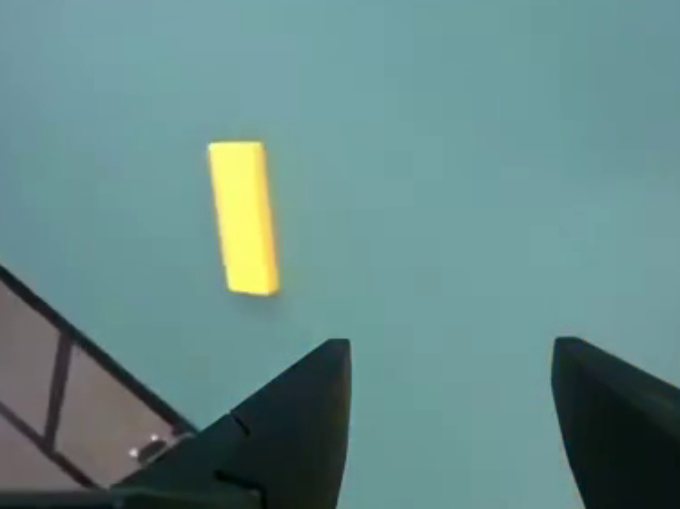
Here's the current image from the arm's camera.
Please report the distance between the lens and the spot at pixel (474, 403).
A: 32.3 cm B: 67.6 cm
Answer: A
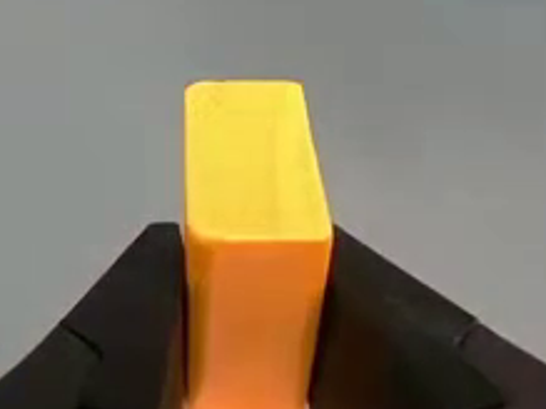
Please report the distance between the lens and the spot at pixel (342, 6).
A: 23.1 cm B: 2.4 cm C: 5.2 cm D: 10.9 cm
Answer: A
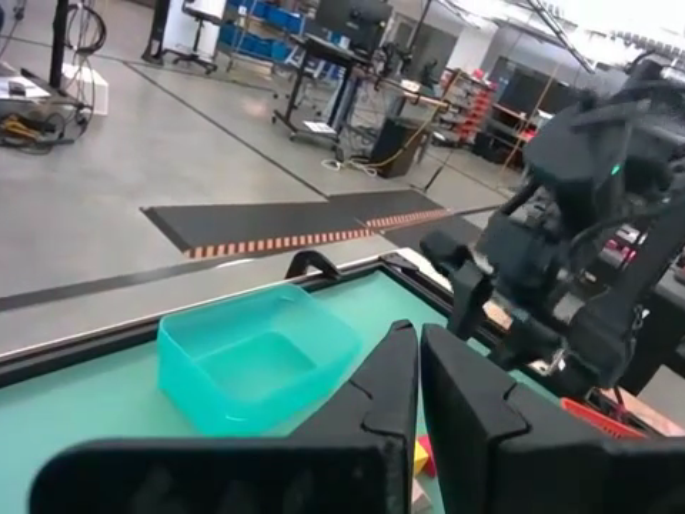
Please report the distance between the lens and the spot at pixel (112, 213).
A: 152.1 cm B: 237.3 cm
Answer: B
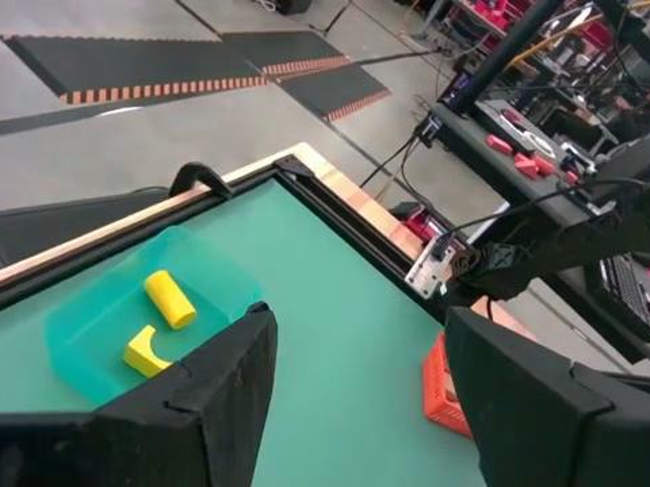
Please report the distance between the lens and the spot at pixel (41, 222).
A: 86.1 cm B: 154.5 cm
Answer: A
